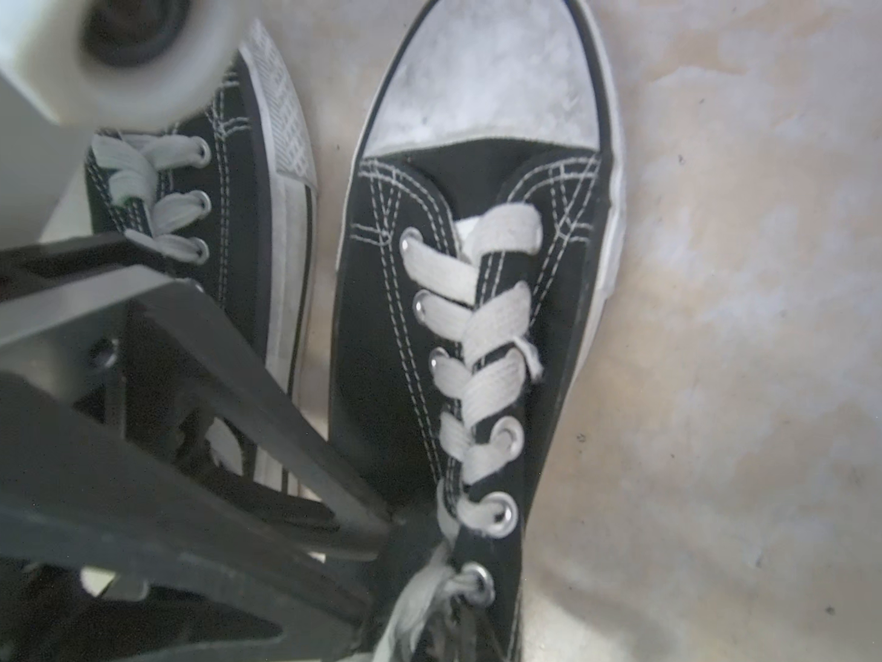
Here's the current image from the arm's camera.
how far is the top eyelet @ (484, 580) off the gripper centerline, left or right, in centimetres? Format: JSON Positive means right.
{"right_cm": 0.5}
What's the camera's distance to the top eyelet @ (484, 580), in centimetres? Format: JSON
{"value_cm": 9.1}
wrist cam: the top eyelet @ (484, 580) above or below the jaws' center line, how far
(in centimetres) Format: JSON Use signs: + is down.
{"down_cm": -1.0}
